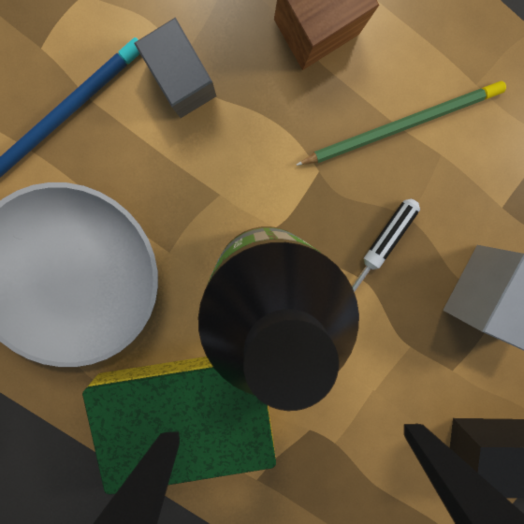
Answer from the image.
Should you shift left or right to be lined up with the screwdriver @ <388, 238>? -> Right.
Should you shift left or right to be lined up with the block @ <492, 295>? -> Right.
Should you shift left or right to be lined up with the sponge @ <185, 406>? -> Left.
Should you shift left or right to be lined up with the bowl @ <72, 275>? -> Left.
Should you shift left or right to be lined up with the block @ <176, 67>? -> Left.
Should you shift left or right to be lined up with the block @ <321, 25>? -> Right.
